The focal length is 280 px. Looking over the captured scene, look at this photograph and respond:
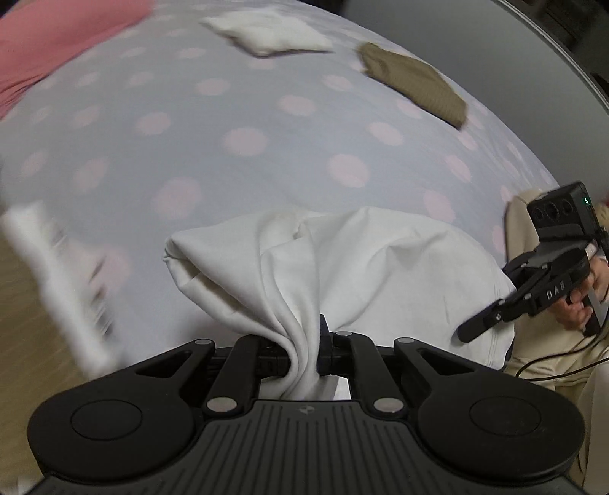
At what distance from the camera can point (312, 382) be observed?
104 millimetres

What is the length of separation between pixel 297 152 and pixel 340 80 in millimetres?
232

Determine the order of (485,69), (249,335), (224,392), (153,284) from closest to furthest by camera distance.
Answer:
(224,392) < (249,335) < (153,284) < (485,69)

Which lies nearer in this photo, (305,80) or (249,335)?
(249,335)

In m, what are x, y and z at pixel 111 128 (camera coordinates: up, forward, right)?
(0.206, 0.342, -0.312)

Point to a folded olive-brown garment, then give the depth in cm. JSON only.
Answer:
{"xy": [411, 84], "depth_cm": 52.3}

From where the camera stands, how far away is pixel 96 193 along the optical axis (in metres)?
0.302

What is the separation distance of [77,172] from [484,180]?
0.714 metres

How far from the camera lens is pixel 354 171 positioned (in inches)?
15.53

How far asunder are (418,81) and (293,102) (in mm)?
342

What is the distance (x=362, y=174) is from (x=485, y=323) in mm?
261

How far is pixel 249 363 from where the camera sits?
82 mm

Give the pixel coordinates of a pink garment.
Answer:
(50, 42)

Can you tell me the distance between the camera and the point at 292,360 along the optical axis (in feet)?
0.338

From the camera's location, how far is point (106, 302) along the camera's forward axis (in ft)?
0.854

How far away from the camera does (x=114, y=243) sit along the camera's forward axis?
0.940ft

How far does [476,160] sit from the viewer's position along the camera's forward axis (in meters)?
0.489

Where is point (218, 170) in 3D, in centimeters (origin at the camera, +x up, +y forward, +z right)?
(11.4, 35.0, -11.5)

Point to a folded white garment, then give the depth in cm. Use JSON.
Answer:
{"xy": [266, 32], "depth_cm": 47.1}

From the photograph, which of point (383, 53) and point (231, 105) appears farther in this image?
point (383, 53)
